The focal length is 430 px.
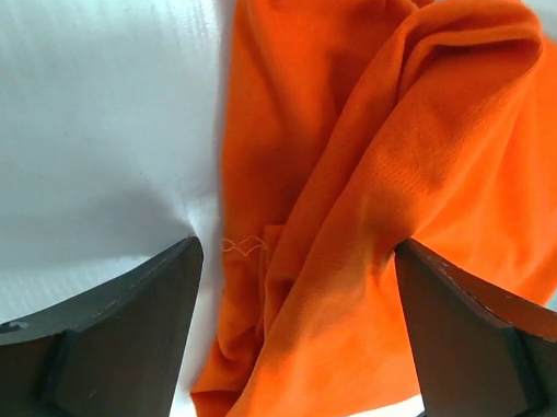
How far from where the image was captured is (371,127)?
0.132m

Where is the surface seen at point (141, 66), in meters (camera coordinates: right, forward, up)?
(-0.037, 0.114, 0.038)

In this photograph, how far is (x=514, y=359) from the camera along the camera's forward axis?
0.066 metres

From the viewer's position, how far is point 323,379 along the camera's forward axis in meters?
0.171

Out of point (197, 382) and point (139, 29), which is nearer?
point (139, 29)

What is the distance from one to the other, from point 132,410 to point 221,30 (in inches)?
3.86

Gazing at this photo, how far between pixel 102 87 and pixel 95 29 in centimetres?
1.4

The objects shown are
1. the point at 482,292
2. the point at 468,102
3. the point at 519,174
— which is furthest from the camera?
the point at 519,174

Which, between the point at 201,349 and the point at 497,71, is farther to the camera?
the point at 201,349

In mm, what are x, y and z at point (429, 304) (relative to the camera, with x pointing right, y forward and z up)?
(39, 112, -25)

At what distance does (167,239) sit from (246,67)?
0.062 metres

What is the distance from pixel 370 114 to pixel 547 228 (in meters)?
0.131

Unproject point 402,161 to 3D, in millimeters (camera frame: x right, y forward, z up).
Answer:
(36, 125, 14)

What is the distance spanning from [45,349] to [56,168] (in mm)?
66

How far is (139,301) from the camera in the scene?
9.9cm

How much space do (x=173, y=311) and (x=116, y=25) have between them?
77 millimetres

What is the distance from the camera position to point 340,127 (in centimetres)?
13.3

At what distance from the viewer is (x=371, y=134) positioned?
13.2 centimetres

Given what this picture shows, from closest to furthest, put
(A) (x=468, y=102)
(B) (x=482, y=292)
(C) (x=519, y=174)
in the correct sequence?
(B) (x=482, y=292), (A) (x=468, y=102), (C) (x=519, y=174)

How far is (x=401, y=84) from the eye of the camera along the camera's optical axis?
131 mm

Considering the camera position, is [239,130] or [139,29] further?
[239,130]

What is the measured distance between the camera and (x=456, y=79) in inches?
4.97

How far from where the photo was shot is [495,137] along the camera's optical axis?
137mm
